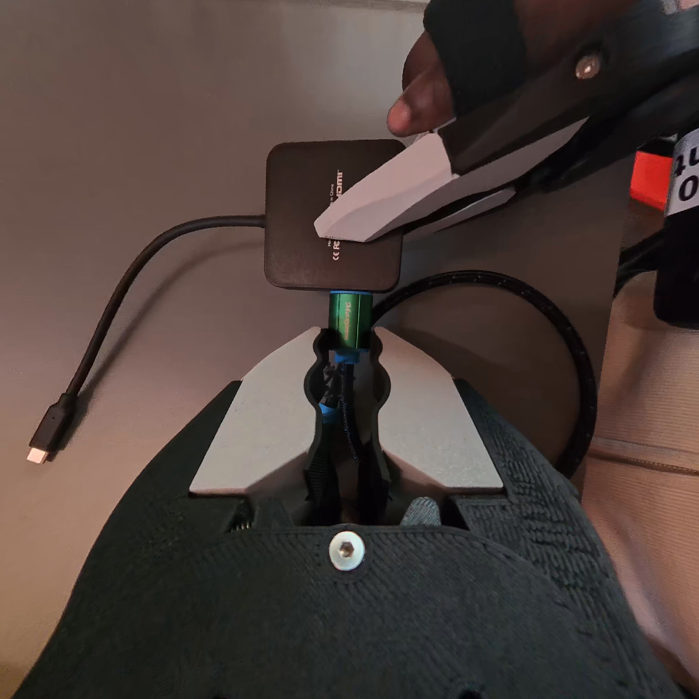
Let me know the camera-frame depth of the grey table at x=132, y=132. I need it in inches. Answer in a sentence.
The grey table at x=132, y=132 is at a depth of 7.6 inches.

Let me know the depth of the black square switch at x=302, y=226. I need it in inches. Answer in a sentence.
The black square switch at x=302, y=226 is at a depth of 4.9 inches.

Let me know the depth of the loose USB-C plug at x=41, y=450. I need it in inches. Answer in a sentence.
The loose USB-C plug at x=41, y=450 is at a depth of 5.7 inches.

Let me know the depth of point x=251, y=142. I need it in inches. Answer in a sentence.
Point x=251, y=142 is at a depth of 7.6 inches.

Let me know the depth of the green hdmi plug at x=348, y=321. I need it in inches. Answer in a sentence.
The green hdmi plug at x=348, y=321 is at a depth of 5.0 inches.

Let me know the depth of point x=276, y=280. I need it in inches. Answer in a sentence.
Point x=276, y=280 is at a depth of 5.1 inches.

